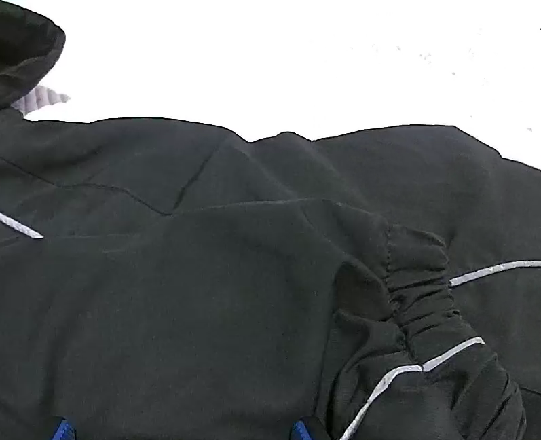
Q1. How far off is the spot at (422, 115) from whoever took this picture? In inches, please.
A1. 15.0 in

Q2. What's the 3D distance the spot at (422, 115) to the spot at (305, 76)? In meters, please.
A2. 0.121 m

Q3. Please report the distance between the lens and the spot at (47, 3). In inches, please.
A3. 22.4 in

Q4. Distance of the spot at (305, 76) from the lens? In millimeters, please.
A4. 412 mm

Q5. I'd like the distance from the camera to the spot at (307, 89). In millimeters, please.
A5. 386 mm

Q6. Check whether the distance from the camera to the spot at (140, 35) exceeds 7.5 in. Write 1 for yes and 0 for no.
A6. 1

